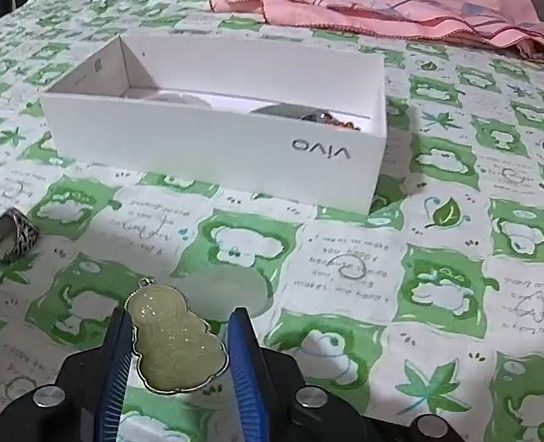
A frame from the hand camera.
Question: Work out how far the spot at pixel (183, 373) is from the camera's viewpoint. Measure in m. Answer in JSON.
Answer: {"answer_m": 0.121}

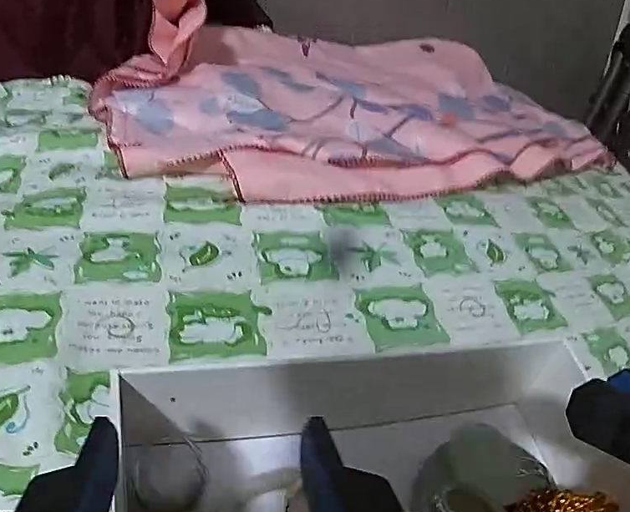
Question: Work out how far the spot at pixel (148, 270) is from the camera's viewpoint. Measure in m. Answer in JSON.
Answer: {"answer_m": 0.247}

